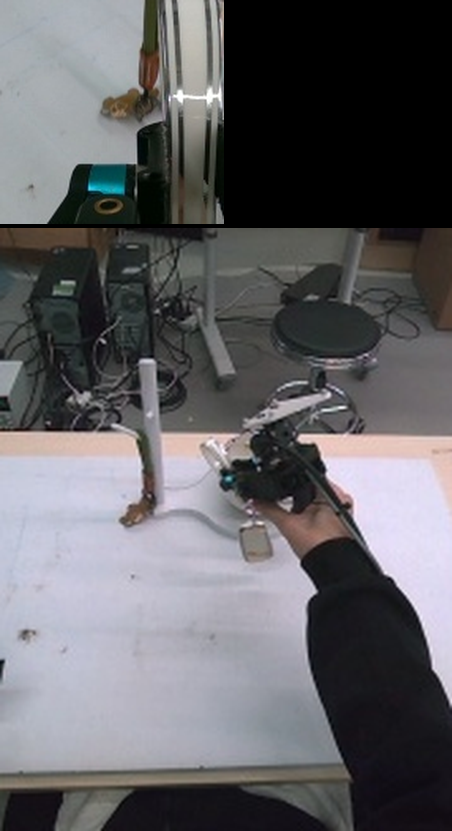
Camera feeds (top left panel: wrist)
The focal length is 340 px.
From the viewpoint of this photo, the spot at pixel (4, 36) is 41 cm away.
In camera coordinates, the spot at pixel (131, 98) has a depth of 32 cm.
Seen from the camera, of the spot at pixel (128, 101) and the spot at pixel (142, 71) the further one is the spot at pixel (128, 101).
